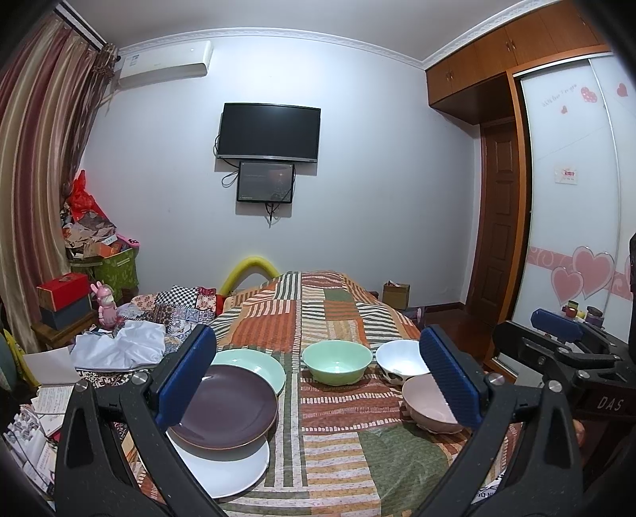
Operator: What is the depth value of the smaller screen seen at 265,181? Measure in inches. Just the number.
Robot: 64
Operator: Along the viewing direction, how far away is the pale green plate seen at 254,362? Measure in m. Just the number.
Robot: 0.50
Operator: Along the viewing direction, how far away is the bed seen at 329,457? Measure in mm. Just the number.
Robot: 257
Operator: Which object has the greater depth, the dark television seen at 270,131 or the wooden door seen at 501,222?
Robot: wooden door
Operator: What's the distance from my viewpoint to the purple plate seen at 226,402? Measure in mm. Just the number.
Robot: 340
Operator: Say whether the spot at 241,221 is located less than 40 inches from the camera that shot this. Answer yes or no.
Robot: no
